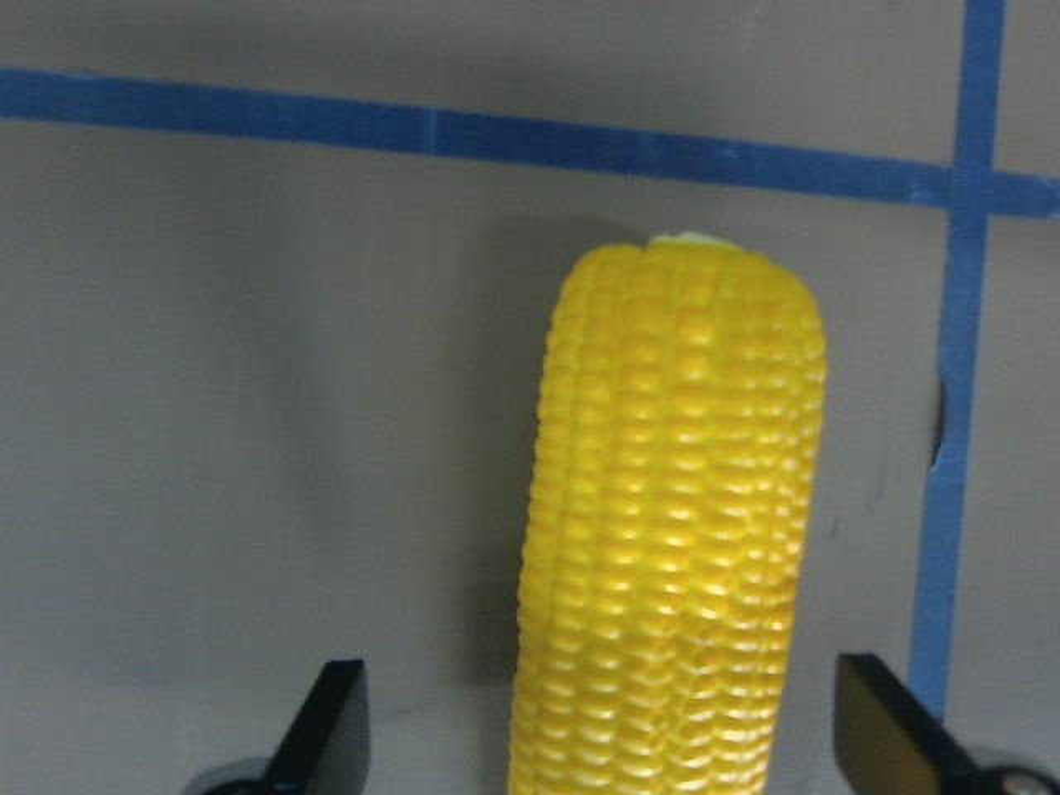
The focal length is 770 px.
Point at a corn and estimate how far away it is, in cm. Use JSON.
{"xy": [683, 385], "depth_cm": 12.1}
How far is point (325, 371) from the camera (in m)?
0.158
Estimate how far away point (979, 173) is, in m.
0.172
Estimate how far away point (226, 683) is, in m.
0.158
